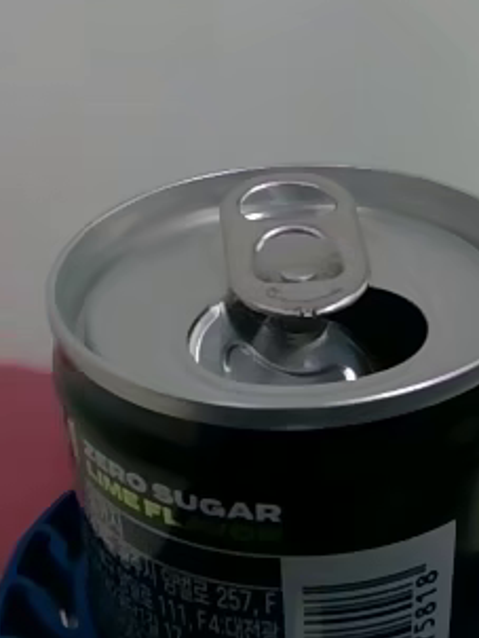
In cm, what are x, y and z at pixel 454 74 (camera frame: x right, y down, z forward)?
(13.3, -15.1, 49.1)

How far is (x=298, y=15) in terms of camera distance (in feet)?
1.396

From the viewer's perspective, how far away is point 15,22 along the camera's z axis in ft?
1.191

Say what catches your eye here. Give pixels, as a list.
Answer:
- can [294,459]

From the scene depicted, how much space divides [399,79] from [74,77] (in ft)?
0.640

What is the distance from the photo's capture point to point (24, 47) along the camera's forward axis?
0.369 m

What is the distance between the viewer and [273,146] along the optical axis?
1.474 feet

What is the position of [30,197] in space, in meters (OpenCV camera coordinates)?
(-0.098, -0.058, 0.399)

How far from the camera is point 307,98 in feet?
1.468

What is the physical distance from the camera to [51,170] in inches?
15.66

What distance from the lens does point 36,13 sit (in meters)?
0.365

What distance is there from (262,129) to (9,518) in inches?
9.00

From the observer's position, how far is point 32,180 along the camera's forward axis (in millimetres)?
396
